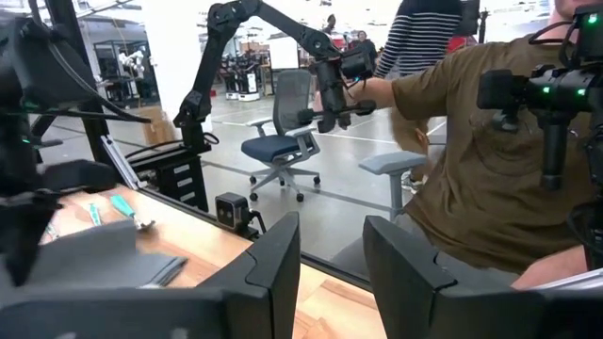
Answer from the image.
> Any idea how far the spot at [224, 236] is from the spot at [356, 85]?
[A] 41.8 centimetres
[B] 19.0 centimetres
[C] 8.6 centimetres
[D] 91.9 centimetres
A
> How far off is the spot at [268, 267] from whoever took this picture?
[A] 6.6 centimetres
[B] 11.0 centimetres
A
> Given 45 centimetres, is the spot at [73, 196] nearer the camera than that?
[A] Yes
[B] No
B
